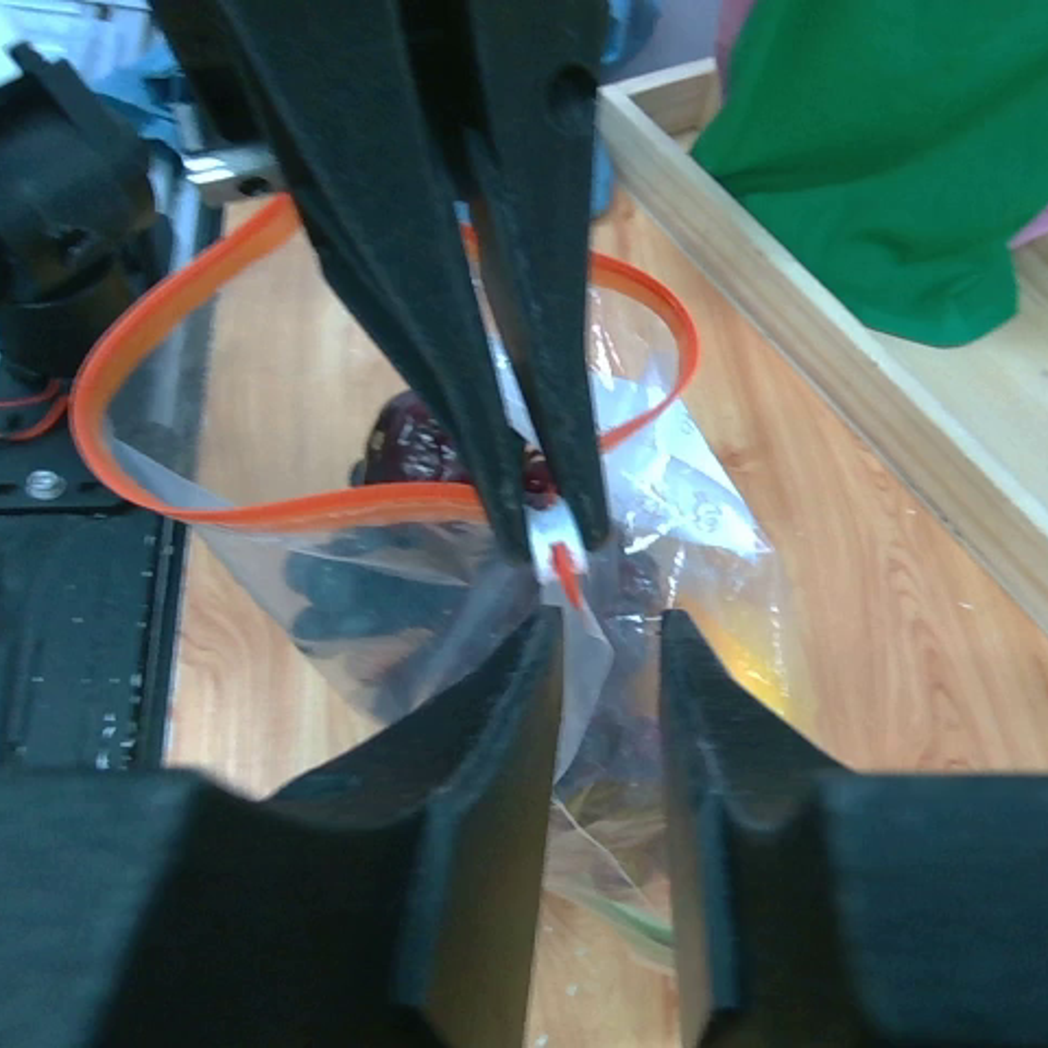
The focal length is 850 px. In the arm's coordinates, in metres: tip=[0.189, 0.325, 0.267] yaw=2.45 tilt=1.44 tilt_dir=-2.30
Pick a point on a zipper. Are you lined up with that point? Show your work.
Zipper: at (282, 516)
Going straight down, the gripper lands at: (480, 878)
Error right in the image ≈ -0.066 m
Error up in the image ≈ 0.035 m
Image right, in the arm's axes = (cos(yaw), sin(yaw)) = (cos(2.45), sin(2.45)) = (-0.770, 0.638)
Image up, in the arm's axes = (-sin(yaw), cos(yaw)) = (-0.638, -0.770)
Move = error right × image right + error up × image up = -0.066 × (-0.770, 0.638) + 0.035 × (-0.638, -0.770) = (0.028, -0.069) m
Target = tip + move = (0.189, 0.325) + (0.028, -0.069) = (0.217, 0.256) m
Distance to move = √(0.028² + (-0.069)²) = 0.074 m
Lined up (within 0.02 m)? 0.074 ≥ 0.02, so no
